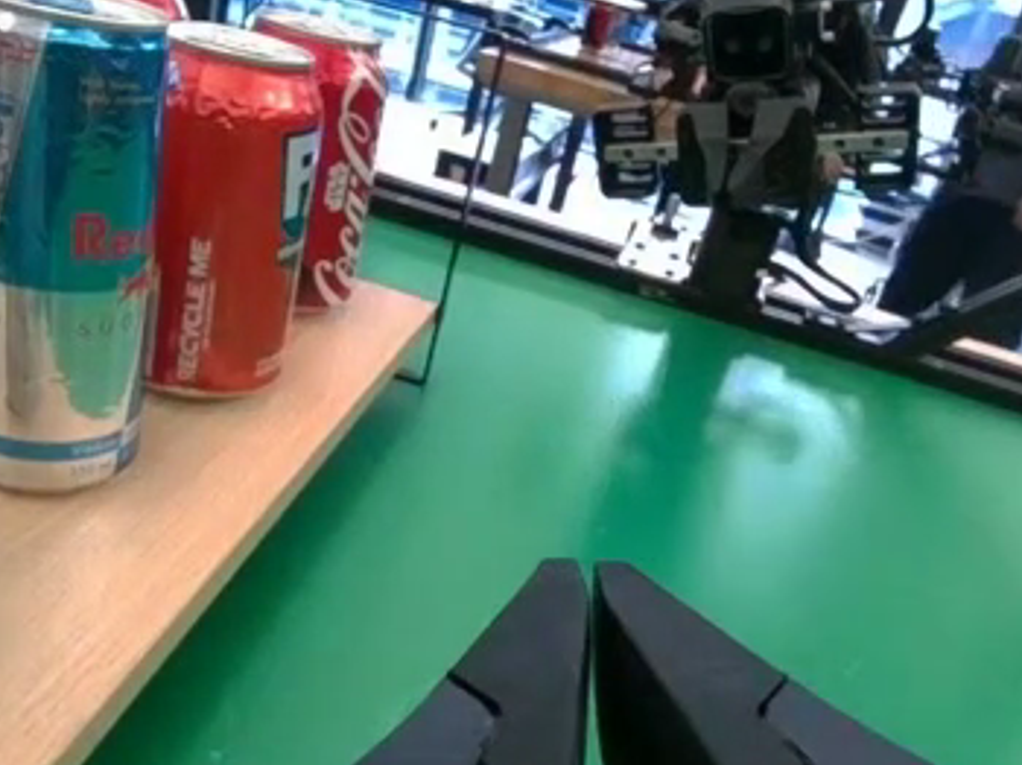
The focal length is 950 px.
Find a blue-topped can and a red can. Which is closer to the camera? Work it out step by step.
Blue-topped can: at (65, 45), depth ≈ 22.3 cm
Red can: at (351, 77), depth ≈ 38.8 cm
Compare the depths: 22.3 < 38.8
Closer: blue-topped can
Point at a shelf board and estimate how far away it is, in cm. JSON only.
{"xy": [103, 562], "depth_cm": 25.8}
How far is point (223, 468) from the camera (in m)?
0.315
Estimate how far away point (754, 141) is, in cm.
53.6
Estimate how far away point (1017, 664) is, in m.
0.400
